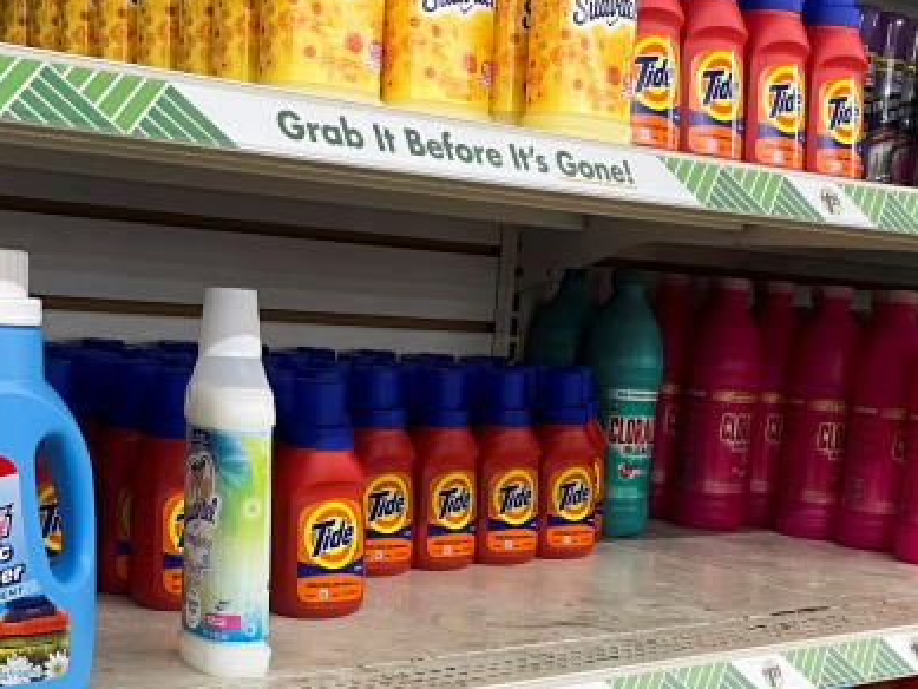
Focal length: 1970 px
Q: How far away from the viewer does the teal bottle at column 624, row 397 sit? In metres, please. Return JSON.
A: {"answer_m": 1.83}
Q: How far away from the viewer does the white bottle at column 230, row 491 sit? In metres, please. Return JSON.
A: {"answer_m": 1.24}
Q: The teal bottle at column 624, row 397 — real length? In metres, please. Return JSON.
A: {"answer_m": 0.24}
